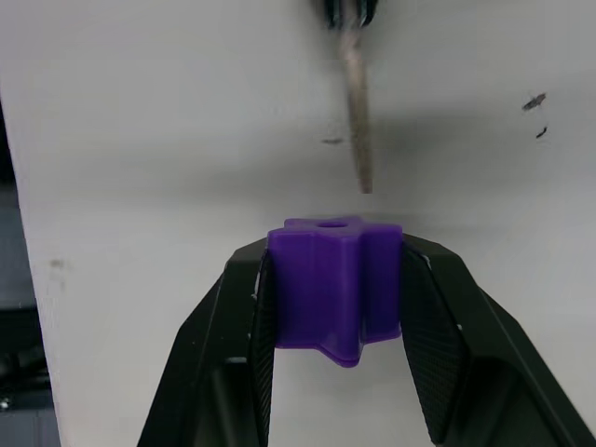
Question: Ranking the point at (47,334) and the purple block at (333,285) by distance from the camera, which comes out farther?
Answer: point at (47,334)

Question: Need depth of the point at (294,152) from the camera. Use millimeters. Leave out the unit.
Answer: 113

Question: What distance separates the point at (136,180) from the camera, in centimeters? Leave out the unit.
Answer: 11.7

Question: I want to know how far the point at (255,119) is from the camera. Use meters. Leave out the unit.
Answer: 0.113

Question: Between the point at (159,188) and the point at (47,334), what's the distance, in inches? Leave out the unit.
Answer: 2.5

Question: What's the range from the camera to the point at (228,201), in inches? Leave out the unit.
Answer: 4.5

